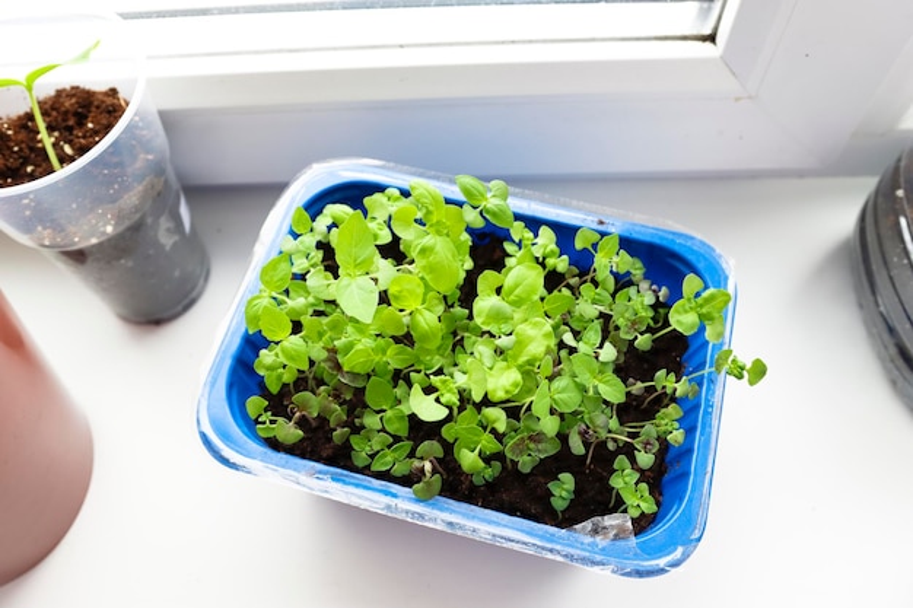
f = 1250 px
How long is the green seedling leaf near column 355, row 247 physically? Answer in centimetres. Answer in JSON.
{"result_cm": 2.7}
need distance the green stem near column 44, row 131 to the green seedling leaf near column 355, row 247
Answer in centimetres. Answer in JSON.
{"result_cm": 13.2}
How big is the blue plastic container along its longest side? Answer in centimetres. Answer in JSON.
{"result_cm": 17.1}
